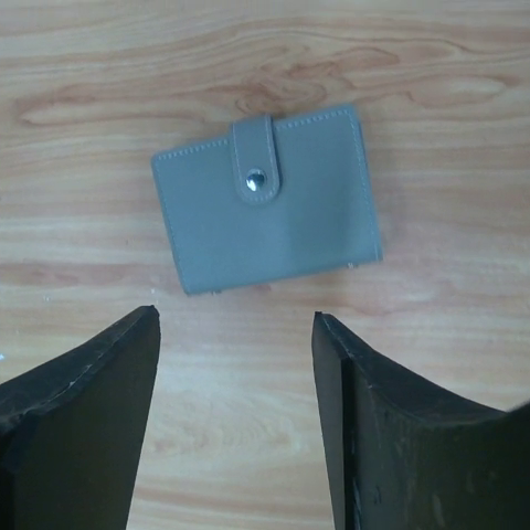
**Tell me the gap between the fingertips and the round dark press stud at (255,179).
A) 0.06 metres B) 0.10 metres**
B) 0.10 metres

